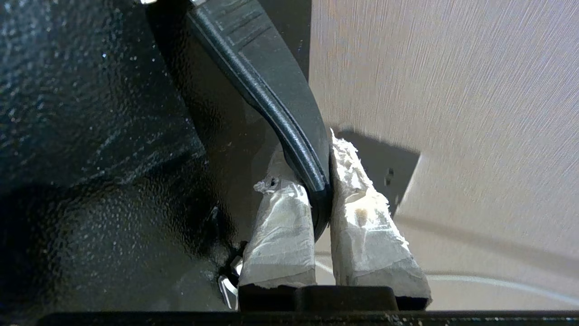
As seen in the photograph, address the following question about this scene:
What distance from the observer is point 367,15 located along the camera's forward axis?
237mm

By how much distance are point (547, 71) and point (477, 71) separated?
0.043m

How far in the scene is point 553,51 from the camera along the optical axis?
0.660 ft

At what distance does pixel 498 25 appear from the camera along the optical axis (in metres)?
0.204

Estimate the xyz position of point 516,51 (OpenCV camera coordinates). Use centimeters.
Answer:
(16.3, -8.1, 21.0)

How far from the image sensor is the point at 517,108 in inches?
9.24

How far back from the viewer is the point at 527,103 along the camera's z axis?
229 millimetres

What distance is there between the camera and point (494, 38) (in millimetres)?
210

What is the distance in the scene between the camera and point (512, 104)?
0.234m

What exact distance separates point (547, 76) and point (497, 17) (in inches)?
2.33

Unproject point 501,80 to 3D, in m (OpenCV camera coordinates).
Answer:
(0.165, -0.065, 0.226)

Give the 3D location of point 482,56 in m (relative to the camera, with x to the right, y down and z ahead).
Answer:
(0.146, -0.082, 0.221)

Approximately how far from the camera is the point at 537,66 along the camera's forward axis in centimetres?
21.1

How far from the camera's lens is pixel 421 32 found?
0.751ft
